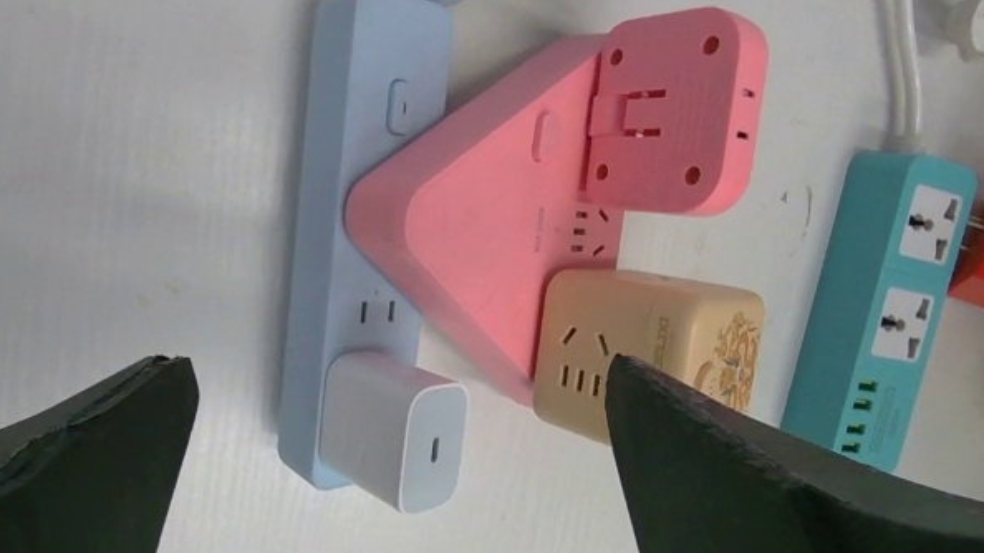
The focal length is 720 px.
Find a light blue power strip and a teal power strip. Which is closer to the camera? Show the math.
Light blue power strip: pixel (380, 57), depth ≈ 23.6 cm
Teal power strip: pixel (906, 194), depth ≈ 32.7 cm
Compare the depths: 23.6 < 32.7
Closer to the camera: light blue power strip
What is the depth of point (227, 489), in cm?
28.4
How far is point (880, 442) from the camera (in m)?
0.35
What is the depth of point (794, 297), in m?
0.35
